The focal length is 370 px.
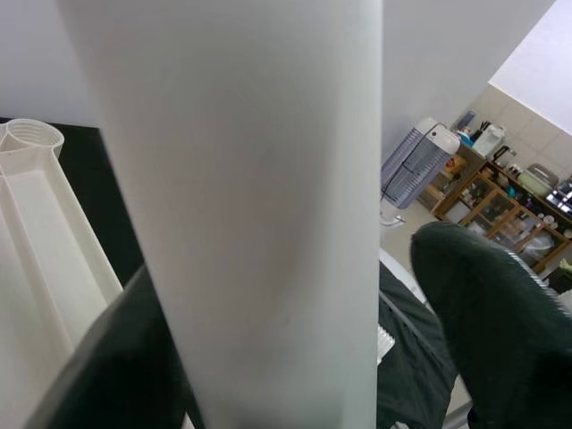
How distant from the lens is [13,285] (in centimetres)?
28.5

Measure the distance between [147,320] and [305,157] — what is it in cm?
3.8

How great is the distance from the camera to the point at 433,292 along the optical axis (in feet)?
0.285

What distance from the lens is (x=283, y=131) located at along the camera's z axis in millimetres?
60

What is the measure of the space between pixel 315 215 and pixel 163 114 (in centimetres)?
3.1

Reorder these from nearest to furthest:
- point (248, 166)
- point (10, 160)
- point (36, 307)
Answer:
point (248, 166) < point (36, 307) < point (10, 160)

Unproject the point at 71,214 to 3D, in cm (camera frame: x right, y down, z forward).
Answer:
(-21.6, 0.1, 36.0)

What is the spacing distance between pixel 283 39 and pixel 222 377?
0.056 metres

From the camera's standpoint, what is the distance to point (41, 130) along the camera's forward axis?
42.5cm

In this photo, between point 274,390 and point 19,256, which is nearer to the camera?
point 274,390

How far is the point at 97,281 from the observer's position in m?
0.318

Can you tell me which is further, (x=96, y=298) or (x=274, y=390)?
(x=96, y=298)

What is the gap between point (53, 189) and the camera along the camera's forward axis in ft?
1.236

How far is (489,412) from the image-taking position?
0.068 m

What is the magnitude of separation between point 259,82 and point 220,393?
0.171 ft

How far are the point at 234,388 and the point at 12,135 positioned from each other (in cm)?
45.1

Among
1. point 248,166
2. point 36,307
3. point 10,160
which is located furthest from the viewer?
point 10,160

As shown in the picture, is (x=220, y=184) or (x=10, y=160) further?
(x=10, y=160)

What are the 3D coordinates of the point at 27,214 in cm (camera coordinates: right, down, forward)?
(-24.3, 0.2, 33.6)

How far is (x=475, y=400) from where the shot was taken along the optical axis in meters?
0.071

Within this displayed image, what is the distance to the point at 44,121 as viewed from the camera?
469 mm

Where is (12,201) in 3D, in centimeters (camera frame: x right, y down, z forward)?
(-26.0, -1.1, 34.1)
